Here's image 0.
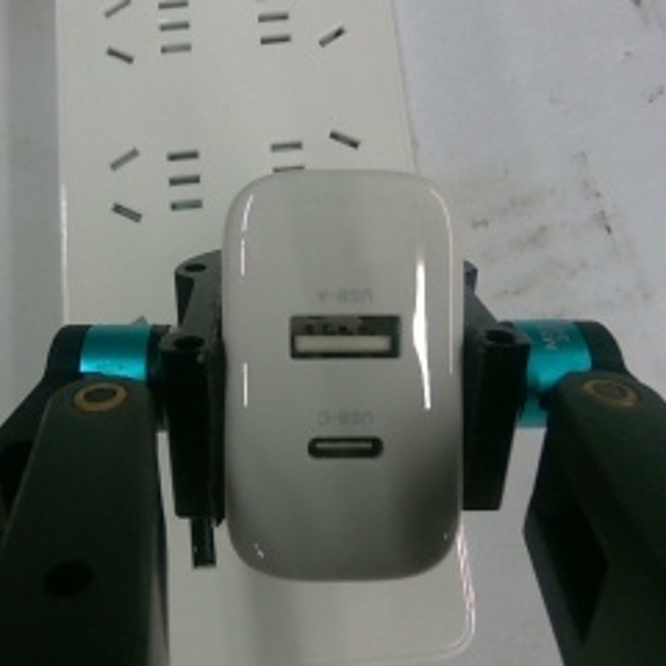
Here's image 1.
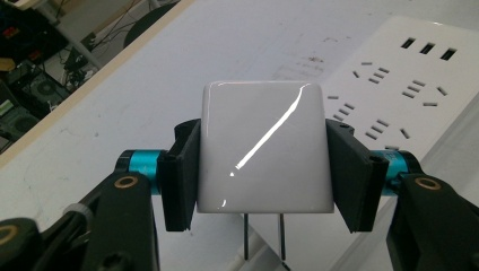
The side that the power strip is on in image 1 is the right.
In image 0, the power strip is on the left.
